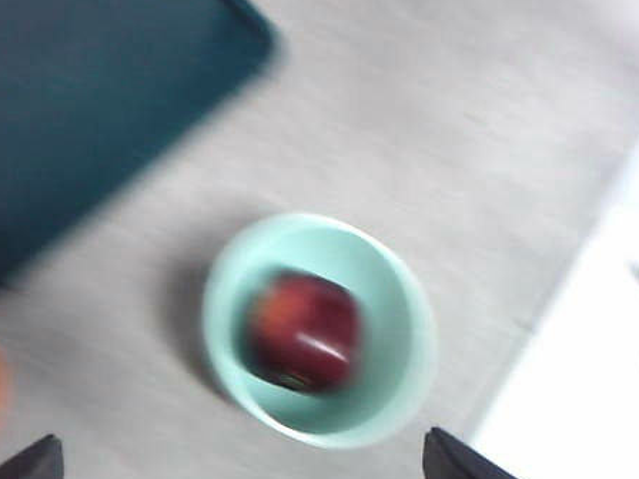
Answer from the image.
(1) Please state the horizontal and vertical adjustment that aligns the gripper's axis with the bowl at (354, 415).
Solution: 57 millimetres to the right, 112 millimetres down
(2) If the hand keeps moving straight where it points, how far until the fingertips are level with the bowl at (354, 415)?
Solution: 199 millimetres
